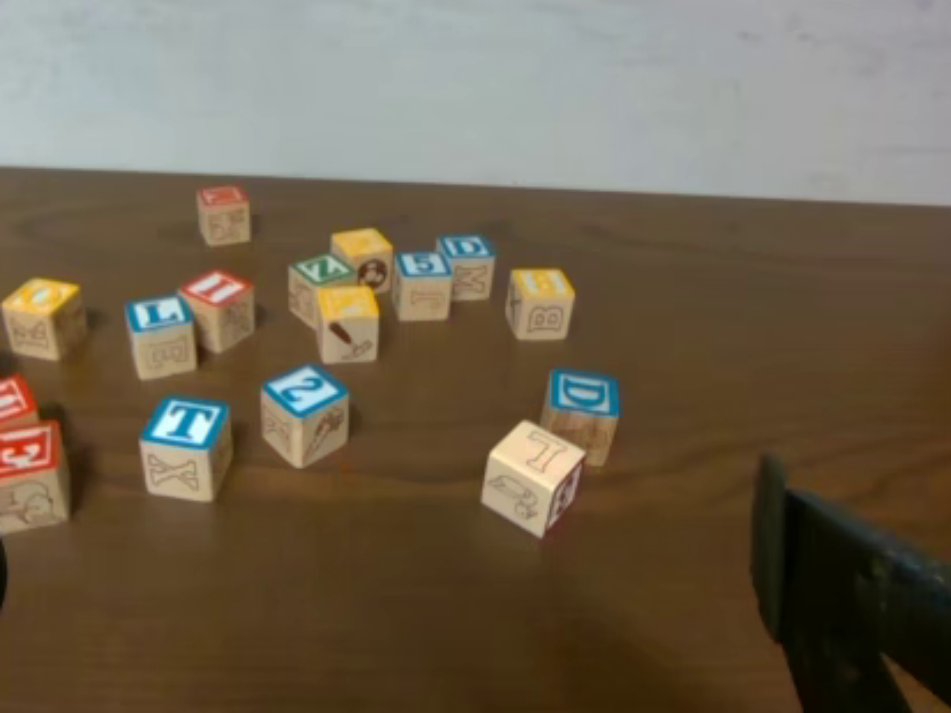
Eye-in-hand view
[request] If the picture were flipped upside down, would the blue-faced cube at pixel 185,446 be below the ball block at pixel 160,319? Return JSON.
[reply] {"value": "no"}
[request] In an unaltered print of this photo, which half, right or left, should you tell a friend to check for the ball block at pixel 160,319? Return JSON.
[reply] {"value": "left"}
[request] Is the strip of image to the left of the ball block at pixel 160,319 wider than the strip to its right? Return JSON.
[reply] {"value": "no"}
